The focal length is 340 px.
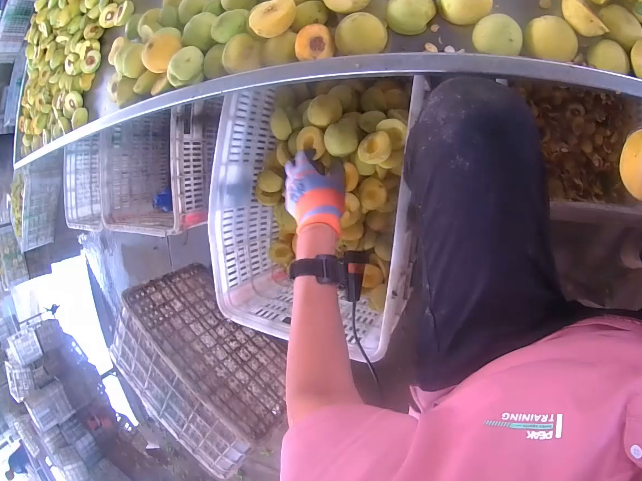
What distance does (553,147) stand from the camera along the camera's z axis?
587 millimetres

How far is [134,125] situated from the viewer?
3.021 feet

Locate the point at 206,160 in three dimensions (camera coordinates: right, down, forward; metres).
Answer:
(-0.292, -0.194, 0.799)

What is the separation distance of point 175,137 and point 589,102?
2.983ft

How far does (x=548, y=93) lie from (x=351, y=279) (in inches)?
22.64

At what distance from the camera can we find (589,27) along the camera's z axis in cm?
21.6

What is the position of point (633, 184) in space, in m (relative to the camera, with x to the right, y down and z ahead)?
(0.237, -0.048, 0.179)

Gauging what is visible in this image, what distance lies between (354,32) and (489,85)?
175 mm

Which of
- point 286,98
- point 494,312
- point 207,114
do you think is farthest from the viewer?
point 207,114

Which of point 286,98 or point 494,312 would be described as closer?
point 494,312

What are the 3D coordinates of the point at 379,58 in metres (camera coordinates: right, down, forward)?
(0.049, -0.184, 0.306)

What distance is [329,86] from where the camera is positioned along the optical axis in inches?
25.54

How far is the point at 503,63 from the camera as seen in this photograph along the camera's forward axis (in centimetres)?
25.7

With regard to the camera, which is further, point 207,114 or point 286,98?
point 207,114

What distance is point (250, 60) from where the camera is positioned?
409 millimetres

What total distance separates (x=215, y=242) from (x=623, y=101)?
924 mm

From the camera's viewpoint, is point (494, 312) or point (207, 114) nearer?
point (494, 312)

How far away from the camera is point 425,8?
29.9 cm

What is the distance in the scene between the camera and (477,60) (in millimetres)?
268

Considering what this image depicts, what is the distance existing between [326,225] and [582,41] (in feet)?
1.294

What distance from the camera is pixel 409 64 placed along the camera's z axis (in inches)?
11.73

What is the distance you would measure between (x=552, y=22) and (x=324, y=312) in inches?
16.70

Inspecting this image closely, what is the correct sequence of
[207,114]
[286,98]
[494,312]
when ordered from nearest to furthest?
[494,312] < [286,98] < [207,114]
